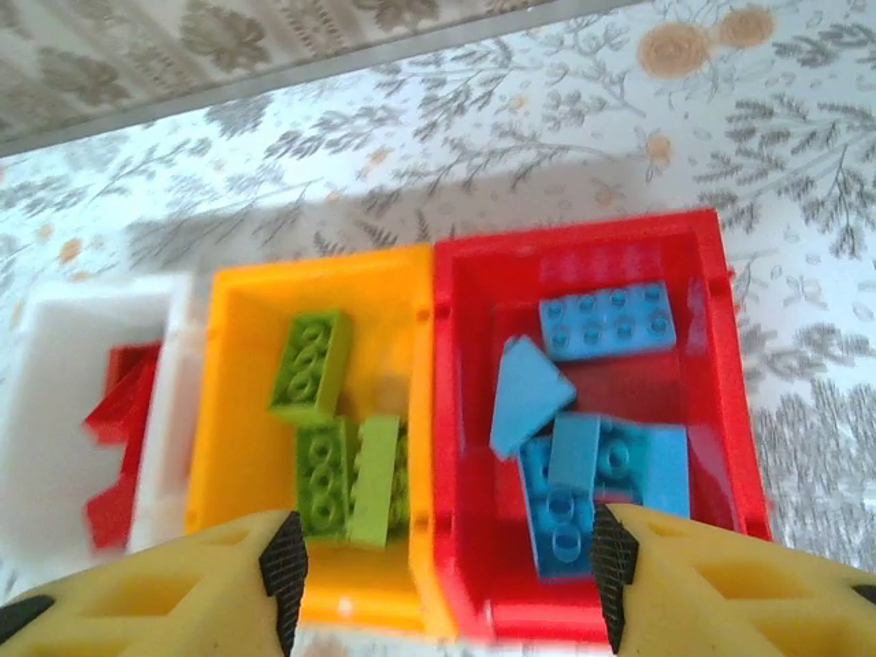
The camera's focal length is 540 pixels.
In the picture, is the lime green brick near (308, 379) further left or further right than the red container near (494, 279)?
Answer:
Left
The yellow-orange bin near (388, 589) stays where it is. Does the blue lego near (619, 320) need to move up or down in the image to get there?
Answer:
Down
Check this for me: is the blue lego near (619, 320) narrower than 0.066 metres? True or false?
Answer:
True
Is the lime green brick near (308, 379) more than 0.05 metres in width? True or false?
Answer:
False
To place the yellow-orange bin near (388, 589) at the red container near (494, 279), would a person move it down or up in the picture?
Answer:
Up
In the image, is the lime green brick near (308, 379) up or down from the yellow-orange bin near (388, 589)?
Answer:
Up
